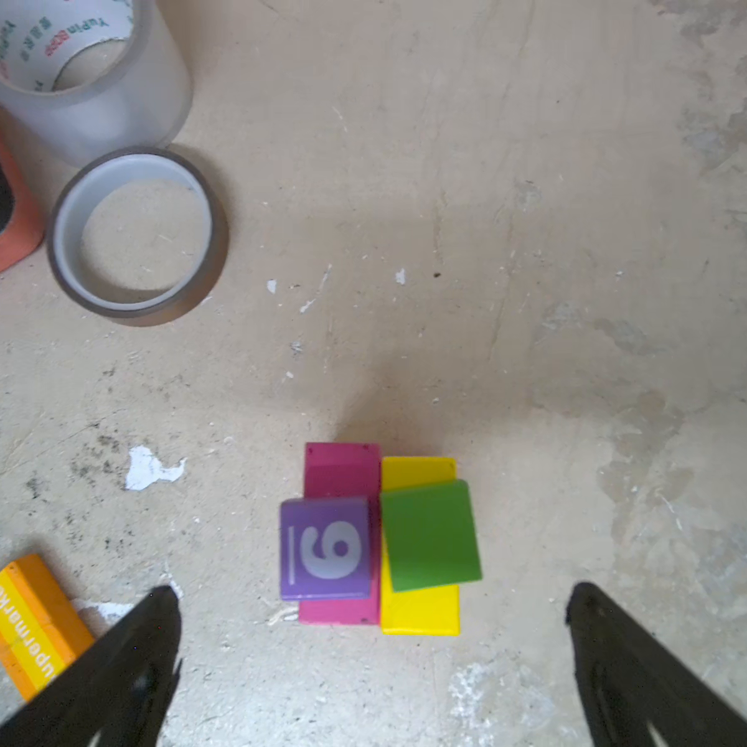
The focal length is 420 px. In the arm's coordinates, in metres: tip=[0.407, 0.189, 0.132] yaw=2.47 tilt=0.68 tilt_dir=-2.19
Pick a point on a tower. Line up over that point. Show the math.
Tower: at (421, 613)
Spot straight below the gripper: (372, 562)
Offset right in the image ~ 0.018 m
Offset up in the image ~ -0.019 m
Image right, in the arm's axes = (cos(yaw), sin(yaw)) = (cos(2.47), sin(2.47)) = (-0.783, 0.622)
Image up, in the arm's axes = (-sin(yaw), cos(yaw)) = (-0.622, -0.783)
Move = offset right * image right + offset up * image up = 0.018 * (-0.783, 0.622) + (-0.019) * (-0.622, -0.783) = (-0.002, 0.026) m
New position = tip + move = (0.407, 0.189) + (-0.002, 0.026) = (0.405, 0.215) m
Length of the move = sqrt((-0.002)**2 + 0.026**2) = 0.026 m
Already lined up (within 0.02 m)? 0.026 >= 0.02, so no
